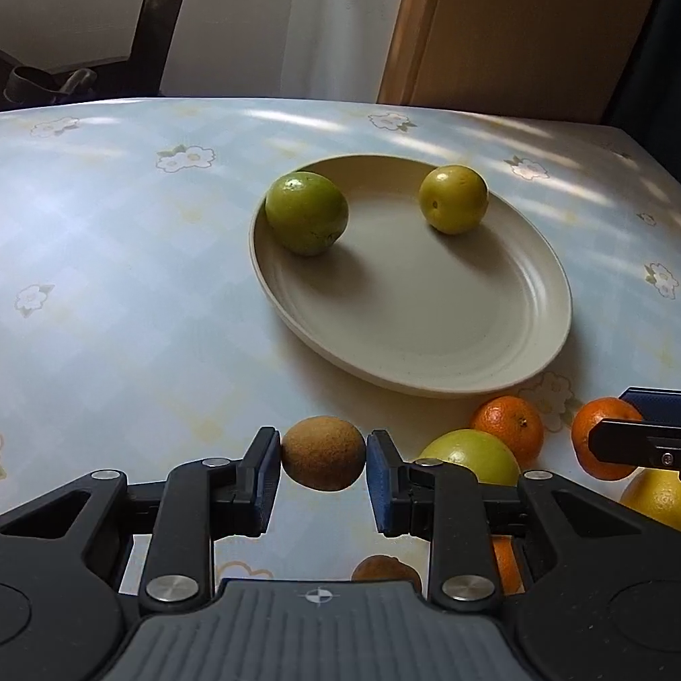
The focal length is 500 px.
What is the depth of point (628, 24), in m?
0.478
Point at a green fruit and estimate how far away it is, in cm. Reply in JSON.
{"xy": [306, 213], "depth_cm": 28.0}
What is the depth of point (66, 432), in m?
0.203
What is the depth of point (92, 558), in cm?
6.8
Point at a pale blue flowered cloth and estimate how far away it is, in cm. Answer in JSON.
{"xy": [61, 284], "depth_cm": 25.7}
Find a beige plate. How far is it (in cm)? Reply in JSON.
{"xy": [417, 331], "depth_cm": 27.8}
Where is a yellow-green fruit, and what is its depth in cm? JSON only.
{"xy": [452, 199], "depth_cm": 31.5}
